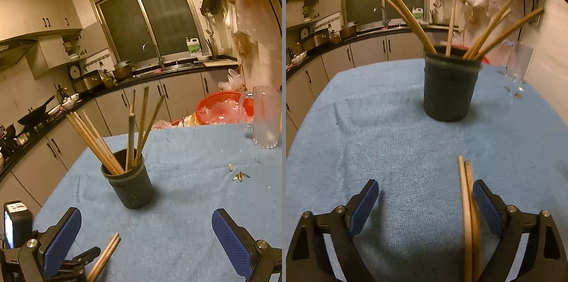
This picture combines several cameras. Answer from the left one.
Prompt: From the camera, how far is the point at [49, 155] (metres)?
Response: 1.079 metres

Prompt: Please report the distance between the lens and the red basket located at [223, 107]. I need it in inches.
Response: 25.7 inches

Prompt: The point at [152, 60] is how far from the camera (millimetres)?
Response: 1867 millimetres

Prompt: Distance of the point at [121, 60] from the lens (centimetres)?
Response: 196.7 centimetres

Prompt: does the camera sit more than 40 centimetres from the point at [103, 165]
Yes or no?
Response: no

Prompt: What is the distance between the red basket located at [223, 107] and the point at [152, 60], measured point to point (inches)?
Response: 59.4 inches

